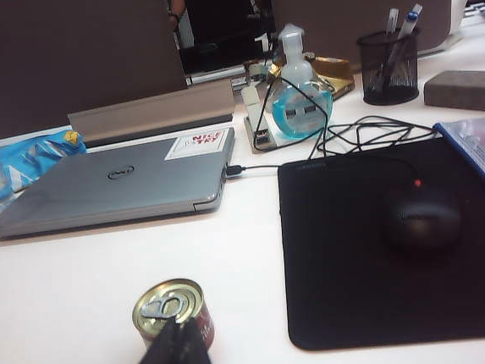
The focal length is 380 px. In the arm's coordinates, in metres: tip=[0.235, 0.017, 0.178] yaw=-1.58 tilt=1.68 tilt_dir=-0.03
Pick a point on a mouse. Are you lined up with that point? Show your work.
Mouse: pixel (422, 217)
Spot straight below the gripper: below the image
Offset right in the image: about 0.143 m
Offset up in the image: about 0.198 m
Image right, in the arm's axes = (cos(yaw), sin(yaw)) = (cos(-1.58), sin(-1.58)) = (-0.009, -1.000)
Image up, in the arm's axes = (-sin(yaw), cos(yaw)) = (1.000, -0.009)
Move = offset right * image right + offset up * image up = 0.143 * (-0.009, -1.000) + 0.198 * (1.000, -0.009) = (0.197, -0.145) m
Target = tip + move = (0.235, 0.017) + (0.197, -0.145) = (0.432, -0.128) m
Length of the move = sqrt(0.197^2 + (-0.145)^2) = 0.245 m
Lined up (within 0.02 m)? 0.245 >= 0.02, so no
